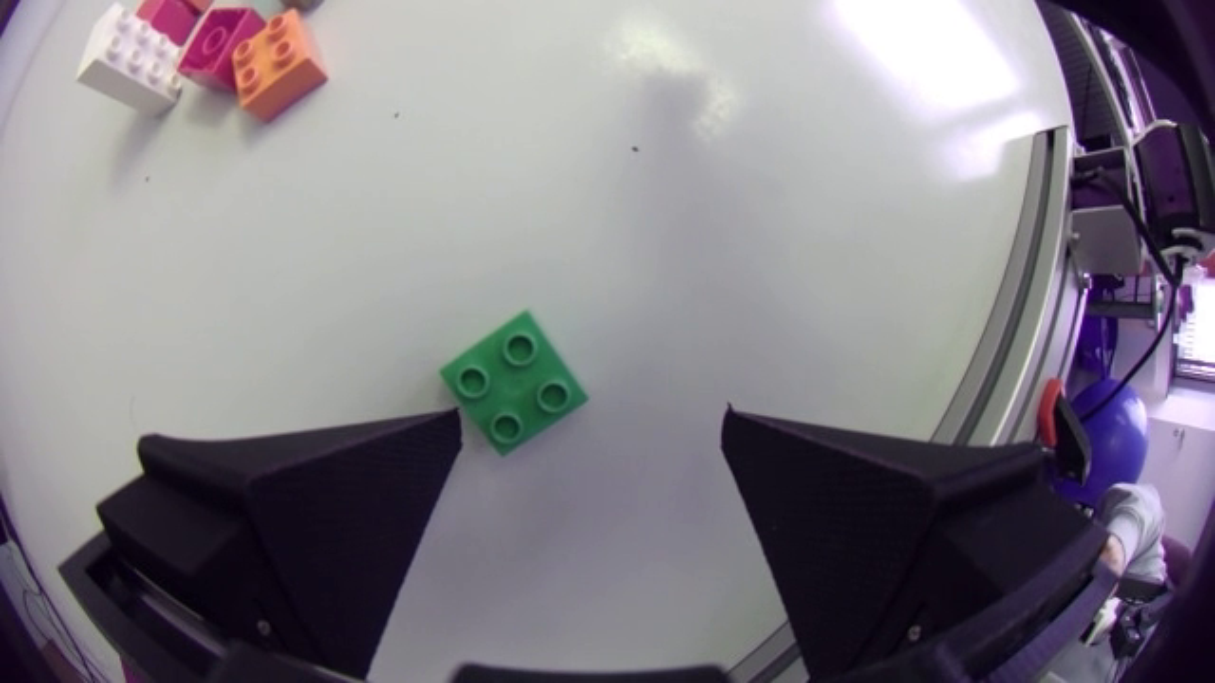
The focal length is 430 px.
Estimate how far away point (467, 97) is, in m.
0.131
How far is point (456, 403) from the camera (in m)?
0.135
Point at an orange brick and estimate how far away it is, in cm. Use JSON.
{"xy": [276, 57], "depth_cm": 10.1}
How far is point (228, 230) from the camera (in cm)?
12.2
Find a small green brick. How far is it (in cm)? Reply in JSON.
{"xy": [513, 382], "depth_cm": 11.8}
